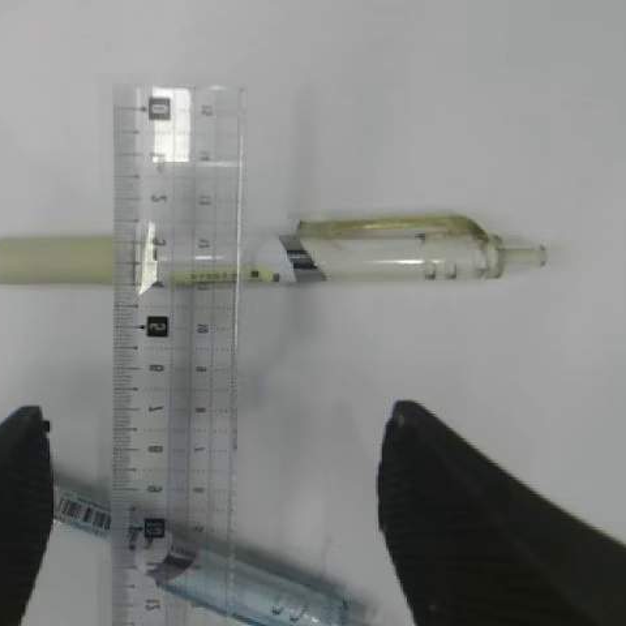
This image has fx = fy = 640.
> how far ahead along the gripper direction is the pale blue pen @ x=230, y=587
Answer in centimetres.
1.8 cm.
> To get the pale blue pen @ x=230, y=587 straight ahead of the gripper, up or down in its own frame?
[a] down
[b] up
a
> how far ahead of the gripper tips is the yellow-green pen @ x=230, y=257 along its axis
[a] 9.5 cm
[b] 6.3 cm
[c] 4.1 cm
c
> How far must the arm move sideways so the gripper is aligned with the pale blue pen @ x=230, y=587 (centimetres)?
Right: 0.4 cm.
